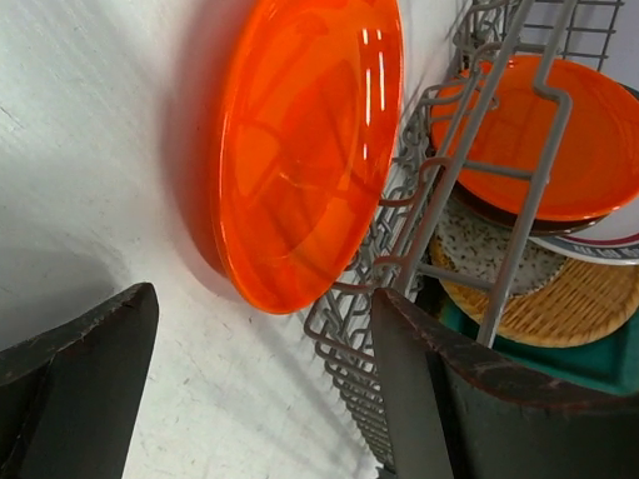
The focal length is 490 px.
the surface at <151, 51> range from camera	13 cm.
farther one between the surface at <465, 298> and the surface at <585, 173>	The surface at <465, 298>.
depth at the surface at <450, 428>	8 cm.
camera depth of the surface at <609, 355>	41 cm.
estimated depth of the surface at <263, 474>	29 cm.
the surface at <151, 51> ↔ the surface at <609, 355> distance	42 cm.
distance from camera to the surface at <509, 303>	43 cm.
